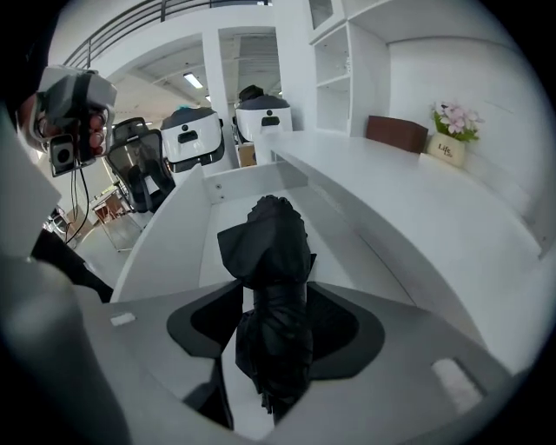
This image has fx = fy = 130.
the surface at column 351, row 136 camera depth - 17.1 in
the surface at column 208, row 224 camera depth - 11.2 in
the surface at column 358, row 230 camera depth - 9.0 in
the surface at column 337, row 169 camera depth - 5.8 in
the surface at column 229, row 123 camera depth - 51.1 in
